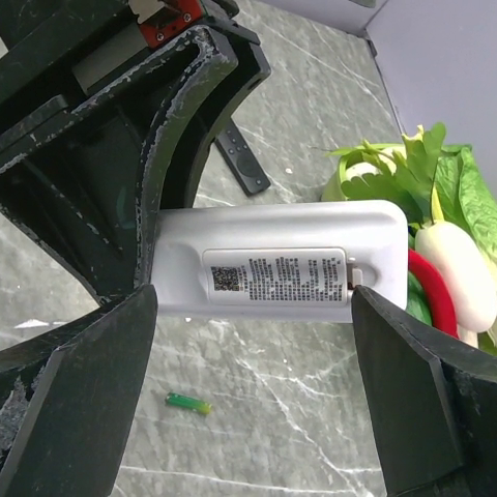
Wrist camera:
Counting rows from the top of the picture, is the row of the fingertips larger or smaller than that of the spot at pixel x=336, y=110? The row number is larger for the fingertips.
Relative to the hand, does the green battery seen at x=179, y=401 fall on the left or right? Horizontally, the green battery seen at x=179, y=401 is offset from the gripper to the left.
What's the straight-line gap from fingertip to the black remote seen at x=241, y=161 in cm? Distance from the claw tips to the black remote seen at x=241, y=161 is estimated at 39 centimeters.
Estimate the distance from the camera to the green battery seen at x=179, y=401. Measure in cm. The green battery seen at x=179, y=401 lies at roughly 38 centimeters from the camera.
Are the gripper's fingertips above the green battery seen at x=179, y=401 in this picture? Yes.
